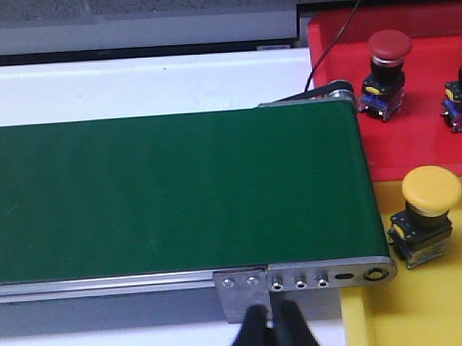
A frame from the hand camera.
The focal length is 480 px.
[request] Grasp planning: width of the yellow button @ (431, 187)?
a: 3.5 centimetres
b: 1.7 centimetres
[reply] a: 3.5 centimetres
